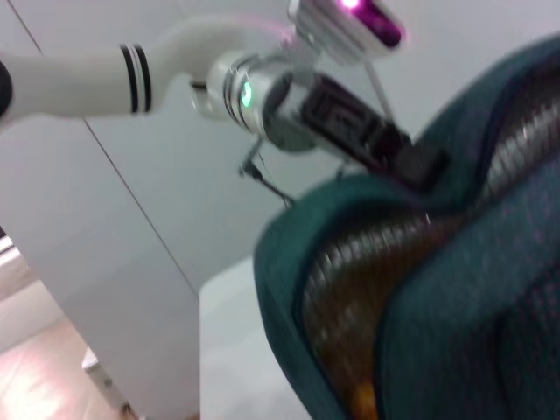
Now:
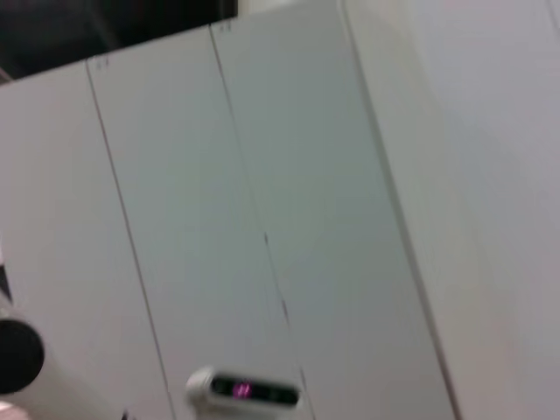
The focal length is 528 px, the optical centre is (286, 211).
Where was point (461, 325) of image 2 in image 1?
[400, 68]
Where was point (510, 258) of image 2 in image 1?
out of view
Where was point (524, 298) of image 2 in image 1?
[455, 15]
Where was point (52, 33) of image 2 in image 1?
out of view
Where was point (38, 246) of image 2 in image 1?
out of view
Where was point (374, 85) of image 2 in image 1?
out of view
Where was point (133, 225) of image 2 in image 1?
[42, 43]
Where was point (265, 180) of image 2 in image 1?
out of view
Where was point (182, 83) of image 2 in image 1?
out of view
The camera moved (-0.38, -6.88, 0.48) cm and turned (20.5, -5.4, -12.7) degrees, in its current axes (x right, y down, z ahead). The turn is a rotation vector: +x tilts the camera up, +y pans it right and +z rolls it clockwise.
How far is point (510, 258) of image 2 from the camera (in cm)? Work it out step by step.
Match in image 1: out of view, so can't triangulate
Estimated depth ≈ 90.5 cm
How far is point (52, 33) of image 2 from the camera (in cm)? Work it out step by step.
Match in image 1: out of view, so can't triangulate
Estimated depth ≈ 579.5 cm
